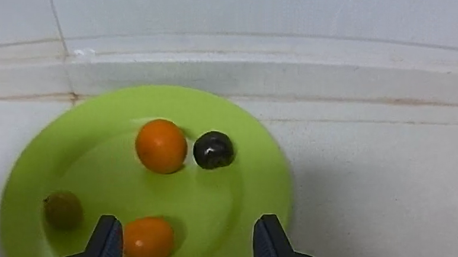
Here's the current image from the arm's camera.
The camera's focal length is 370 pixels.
Assuming grippers parked at each side edge of the image and the closer one picks things up, will the right gripper pick up the green plate at pixel <85, 153>?
(1) yes (2) no
Answer: 2
Sweeping your eyes across the image from left to right, which do you reach first, the green fruit at pixel <62, 206> or the orange at pixel <160, 150>?
(1) the orange (2) the green fruit
Answer: 2
Suppose something hits the orange at pixel <160, 150> on the side opposite the green fruit at pixel <62, 206>. Does the orange at pixel <160, 150> move right or left in the image?
(1) left (2) right
Answer: 1
